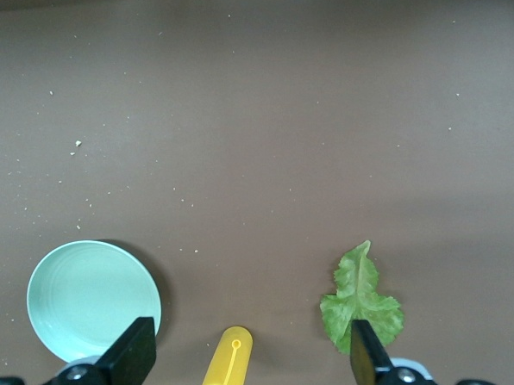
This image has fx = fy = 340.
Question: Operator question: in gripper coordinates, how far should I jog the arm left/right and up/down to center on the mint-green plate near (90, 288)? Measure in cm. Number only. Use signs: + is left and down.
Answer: (+26.6, +10.1)

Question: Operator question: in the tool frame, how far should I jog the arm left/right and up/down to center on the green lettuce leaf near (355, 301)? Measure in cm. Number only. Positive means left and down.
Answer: (-12.5, +11.3)

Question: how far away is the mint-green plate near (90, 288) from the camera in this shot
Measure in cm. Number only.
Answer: 49.4

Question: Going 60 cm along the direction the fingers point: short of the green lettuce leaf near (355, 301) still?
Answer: no

